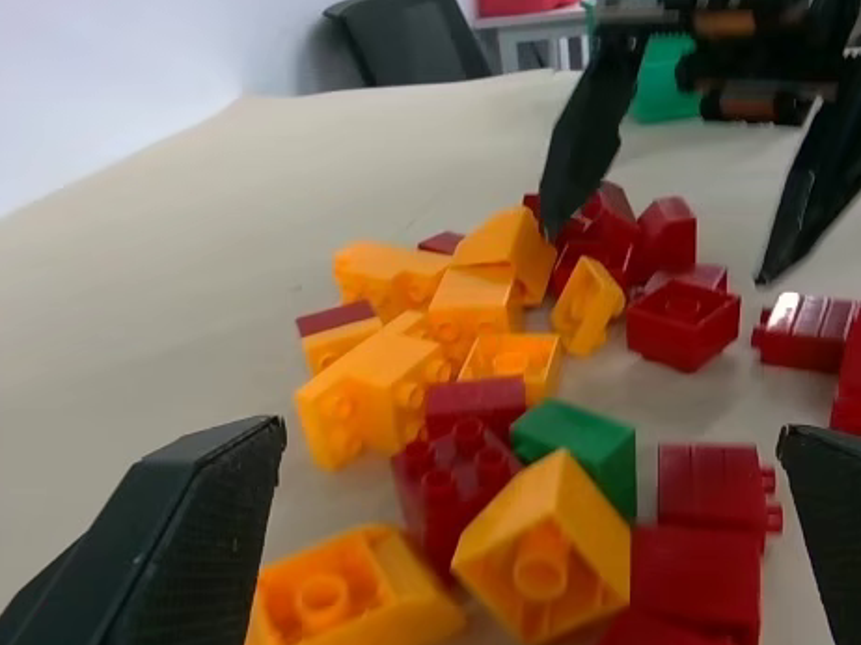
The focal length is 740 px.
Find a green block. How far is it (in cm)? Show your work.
Location: (578, 437)
Edge pixels: (524, 414), (637, 478)
Span in pixels = √((637 − 524)² + (478 − 414)²) = 130 px
Physical span ≈ 3.6 cm
Depth = focal length × physical span ÷ span in pixels = 740 × 3.6 ÷ 130 = 20.5 cm
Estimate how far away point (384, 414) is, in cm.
24.5
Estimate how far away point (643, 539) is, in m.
0.184
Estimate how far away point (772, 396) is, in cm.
25.4
